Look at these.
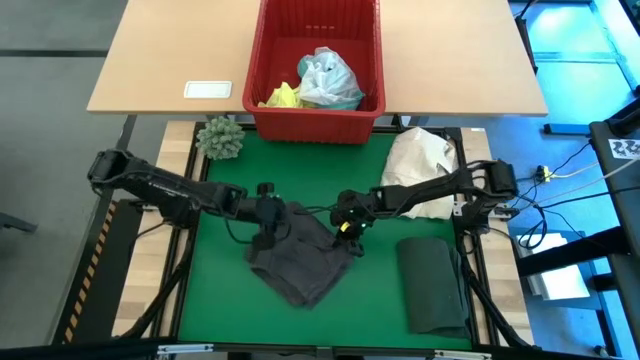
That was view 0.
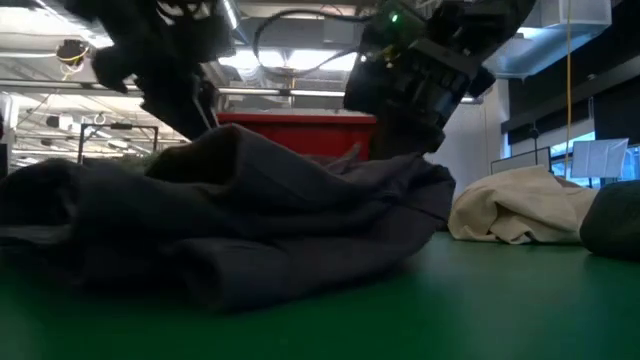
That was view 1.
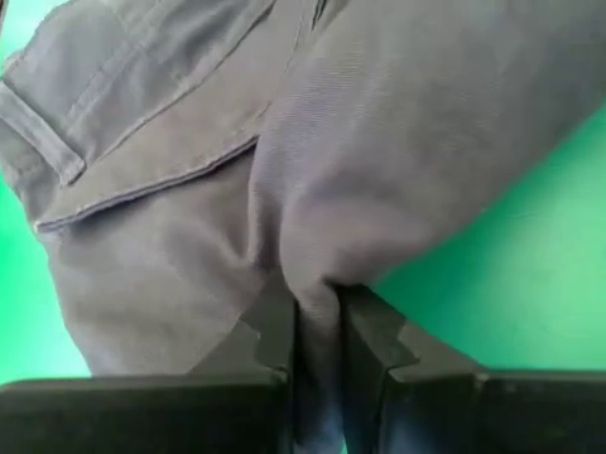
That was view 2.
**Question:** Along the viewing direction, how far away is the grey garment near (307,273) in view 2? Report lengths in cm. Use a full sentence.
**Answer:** The distance between the lens and the grey garment near (307,273) in view 2 is 9 cm.

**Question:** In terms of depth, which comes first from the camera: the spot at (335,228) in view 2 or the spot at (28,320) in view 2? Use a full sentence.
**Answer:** The nearer to the camera, of the spot at (335,228) in view 2 and the spot at (28,320) in view 2, is the spot at (335,228) in view 2.

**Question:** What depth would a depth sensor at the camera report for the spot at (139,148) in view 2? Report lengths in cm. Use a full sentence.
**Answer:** Looking through the camera, the spot at (139,148) in view 2 is about 17 cm away.

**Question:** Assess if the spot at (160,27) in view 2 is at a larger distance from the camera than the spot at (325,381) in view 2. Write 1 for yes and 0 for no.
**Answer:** 1

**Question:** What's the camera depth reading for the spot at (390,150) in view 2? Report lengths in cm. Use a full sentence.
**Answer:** Relative to the camera, the spot at (390,150) in view 2 sits at a depth of 10 cm.

